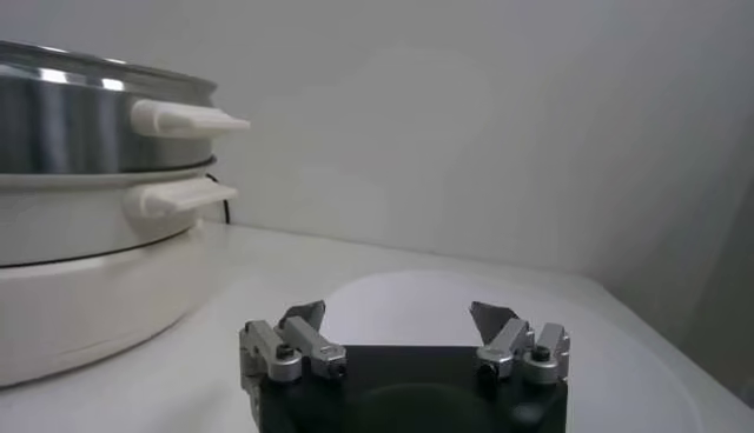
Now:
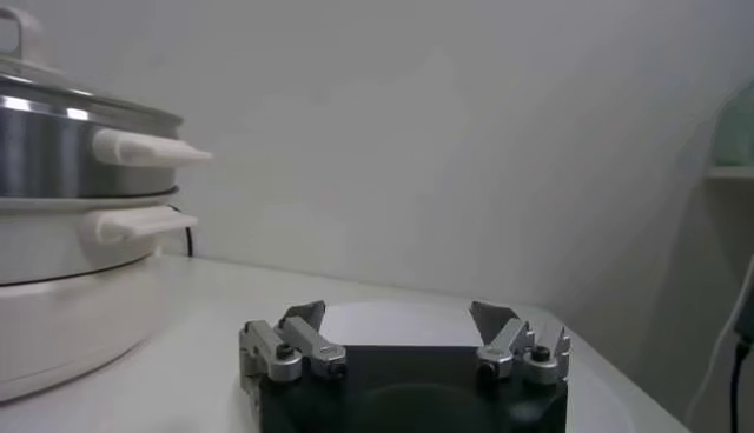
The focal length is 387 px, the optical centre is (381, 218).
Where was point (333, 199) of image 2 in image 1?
[369, 164]
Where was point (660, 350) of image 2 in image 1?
[713, 321]
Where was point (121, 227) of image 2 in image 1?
[164, 202]
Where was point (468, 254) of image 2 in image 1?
[509, 221]
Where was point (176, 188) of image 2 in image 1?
[213, 158]
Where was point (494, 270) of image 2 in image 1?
[536, 237]
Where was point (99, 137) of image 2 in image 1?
[137, 108]
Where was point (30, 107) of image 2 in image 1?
[66, 79]
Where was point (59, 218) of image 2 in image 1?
[103, 193]
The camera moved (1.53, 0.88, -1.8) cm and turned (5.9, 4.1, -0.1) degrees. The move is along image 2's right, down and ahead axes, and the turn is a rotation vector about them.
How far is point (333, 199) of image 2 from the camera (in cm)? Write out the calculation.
Same point in image 1: (369, 164)
Lens distortion: small
With the camera's turn undone = (369, 164) rotated by (-5.9, -4.1, 0.1) degrees = (341, 204)
Parallax in x = 341 - 333 = 8 px, too small to triangulate
Depth by eye ≈ 66.0 cm
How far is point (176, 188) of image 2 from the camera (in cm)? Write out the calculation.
Same point in image 1: (213, 158)
Lens distortion: small
With the camera's turn undone = (213, 158) rotated by (-5.9, -4.1, 0.1) degrees = (181, 197)
Parallax in y = 197 - 188 = 9 px, too small to triangulate
Depth by eye ≈ 38.8 cm
